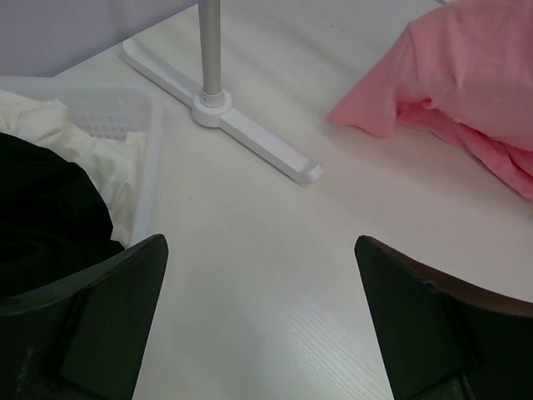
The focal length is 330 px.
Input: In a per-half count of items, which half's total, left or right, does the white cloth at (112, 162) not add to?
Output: Right
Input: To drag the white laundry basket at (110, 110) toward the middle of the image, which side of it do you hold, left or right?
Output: Right
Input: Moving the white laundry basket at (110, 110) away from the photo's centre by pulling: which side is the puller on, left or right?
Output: Left
